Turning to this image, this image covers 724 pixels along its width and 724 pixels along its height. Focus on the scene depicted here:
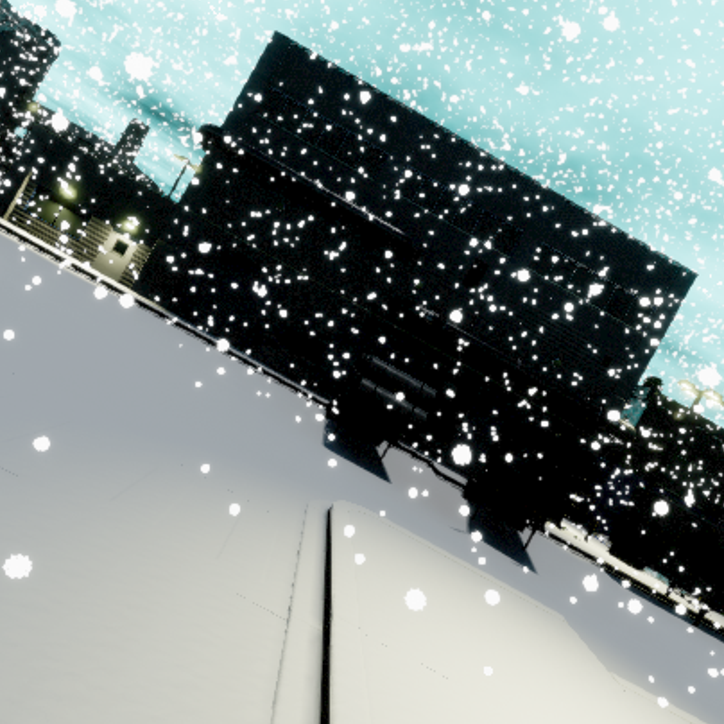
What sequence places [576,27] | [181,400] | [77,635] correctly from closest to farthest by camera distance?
[77,635] < [576,27] < [181,400]

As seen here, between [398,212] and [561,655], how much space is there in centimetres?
2344

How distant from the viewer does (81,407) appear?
9105mm

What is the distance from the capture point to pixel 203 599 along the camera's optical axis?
18.8ft

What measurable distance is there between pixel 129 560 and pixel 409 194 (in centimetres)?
2636

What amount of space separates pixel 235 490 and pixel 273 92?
2525 cm

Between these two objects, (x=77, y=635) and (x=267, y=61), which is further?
(x=267, y=61)

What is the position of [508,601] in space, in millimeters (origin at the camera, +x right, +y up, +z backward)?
(2684, -4385, -10739)

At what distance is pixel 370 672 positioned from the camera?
18.2ft

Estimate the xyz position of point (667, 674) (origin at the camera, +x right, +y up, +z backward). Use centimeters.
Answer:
(689, -703, -1324)

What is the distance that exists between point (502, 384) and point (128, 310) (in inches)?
721

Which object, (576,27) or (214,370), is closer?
(576,27)

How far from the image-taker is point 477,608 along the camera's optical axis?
30.6 feet

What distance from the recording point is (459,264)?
29.5 meters

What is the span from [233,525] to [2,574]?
11.8 ft

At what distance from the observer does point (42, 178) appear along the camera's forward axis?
1112 inches

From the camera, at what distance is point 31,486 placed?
235 inches

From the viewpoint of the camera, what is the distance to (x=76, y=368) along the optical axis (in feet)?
36.3

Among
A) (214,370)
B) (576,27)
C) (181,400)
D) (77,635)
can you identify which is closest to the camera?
(77,635)

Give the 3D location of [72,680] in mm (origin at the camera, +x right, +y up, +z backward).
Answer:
(-1946, -2125, -3884)

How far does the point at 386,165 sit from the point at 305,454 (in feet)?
61.9

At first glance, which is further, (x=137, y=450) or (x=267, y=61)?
(x=267, y=61)

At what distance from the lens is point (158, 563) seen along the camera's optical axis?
19.3 feet
